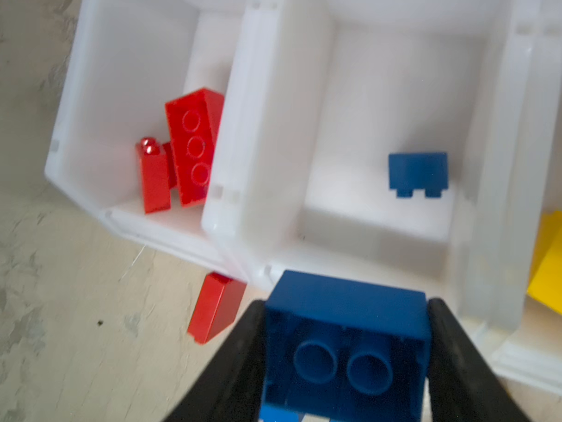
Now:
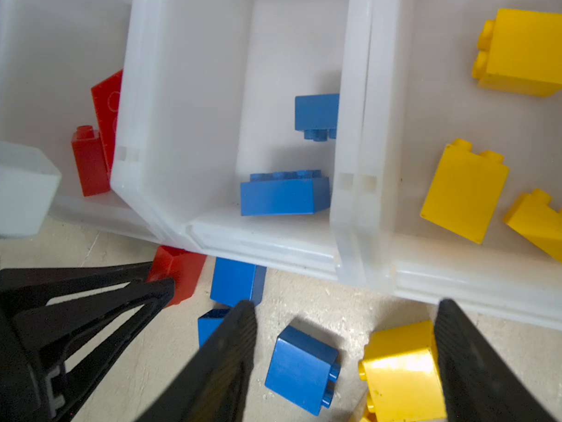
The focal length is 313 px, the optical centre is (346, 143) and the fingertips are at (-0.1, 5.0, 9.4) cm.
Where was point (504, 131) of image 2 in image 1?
out of view
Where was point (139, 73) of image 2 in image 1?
[243, 109]
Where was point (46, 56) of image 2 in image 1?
[121, 63]
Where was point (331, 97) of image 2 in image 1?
[436, 158]
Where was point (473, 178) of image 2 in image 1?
out of view
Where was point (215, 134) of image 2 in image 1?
[295, 169]
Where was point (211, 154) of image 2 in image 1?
[288, 190]
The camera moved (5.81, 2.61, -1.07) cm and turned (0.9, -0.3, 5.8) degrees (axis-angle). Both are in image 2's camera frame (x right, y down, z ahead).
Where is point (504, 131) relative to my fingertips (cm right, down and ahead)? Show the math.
Match in image 1: out of view, so can't triangulate
Depth ≈ 18.4 cm
Right of the camera = (x − centre x) × depth / focal length = (504 − 346) × 18.4 / 313 = 9.3 cm
Down from the camera = (y − centre y) × depth / focal length = (131 − 143) × 18.4 / 313 = -0.7 cm
Offset = (right, down, depth) − fingertips = (9.3, -0.7, 18.4) − (-0.1, 5.0, 9.4) = (9.4, -5.7, 9.0) cm
Between the fingers? no
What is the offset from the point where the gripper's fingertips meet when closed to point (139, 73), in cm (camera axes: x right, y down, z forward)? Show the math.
Match in image 1: (243, 109)
Lens distortion: small
Without the rotation = (243, 109) rotated by (-0.9, 0.3, -5.8) degrees = (242, 124)
Disparity in x = 242 − 139 = 103 px
Pixels from centre = 242 − 346 = -104 px
Depth = (focal length × move right − pixels from centre × move ahead) / disparity = (313 × 5.81 − (-104) × (-1.07)) / 103 = (1818.53 − 111.28) / 103 = 1707.25 / 103 = 16.6 cm
Right of the camera ≈ -11.0 cm
Down from the camera ≈ -3.5 cm
Offset = (right, down, depth) − fingertips = (-11.0, -3.5, 16.6) − (-0.1, 5.0, 9.4) = (-10.9, -8.5, 7.2) cm
Between the fingers? no
